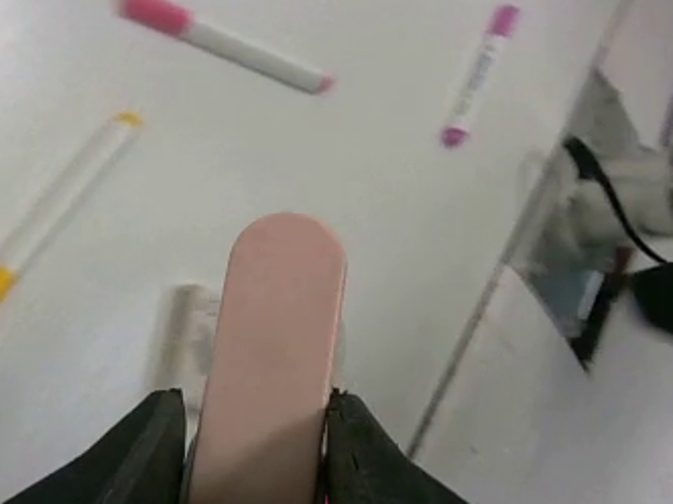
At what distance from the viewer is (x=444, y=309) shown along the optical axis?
501mm

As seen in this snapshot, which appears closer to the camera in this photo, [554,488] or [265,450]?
[265,450]

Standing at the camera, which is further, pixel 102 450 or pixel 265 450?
pixel 265 450

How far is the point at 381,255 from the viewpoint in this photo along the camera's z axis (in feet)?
1.526

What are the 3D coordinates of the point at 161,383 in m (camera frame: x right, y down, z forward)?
(-0.080, 0.060, 0.355)

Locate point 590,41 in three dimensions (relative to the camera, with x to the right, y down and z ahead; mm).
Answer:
(198, -164, 652)

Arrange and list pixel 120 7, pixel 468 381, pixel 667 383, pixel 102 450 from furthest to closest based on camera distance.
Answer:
pixel 667 383, pixel 468 381, pixel 120 7, pixel 102 450

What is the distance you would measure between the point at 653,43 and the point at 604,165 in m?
0.190

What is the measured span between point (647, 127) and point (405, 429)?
38.2cm

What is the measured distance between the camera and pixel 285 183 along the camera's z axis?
42.0cm

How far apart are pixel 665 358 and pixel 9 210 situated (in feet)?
1.865

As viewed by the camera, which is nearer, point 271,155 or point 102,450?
point 102,450

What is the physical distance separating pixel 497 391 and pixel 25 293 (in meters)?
0.320

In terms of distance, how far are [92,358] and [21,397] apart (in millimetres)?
35

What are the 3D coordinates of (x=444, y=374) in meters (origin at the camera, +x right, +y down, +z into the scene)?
(0.066, 0.077, 0.495)

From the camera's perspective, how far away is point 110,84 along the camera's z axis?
35.5cm

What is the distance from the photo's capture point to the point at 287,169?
42.2cm

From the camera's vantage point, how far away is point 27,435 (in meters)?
0.312

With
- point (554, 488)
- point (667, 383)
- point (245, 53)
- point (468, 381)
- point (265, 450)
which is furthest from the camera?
point (667, 383)

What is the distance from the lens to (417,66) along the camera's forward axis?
0.503 meters

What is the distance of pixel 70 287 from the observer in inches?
13.06

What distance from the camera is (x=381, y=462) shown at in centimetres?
10.4
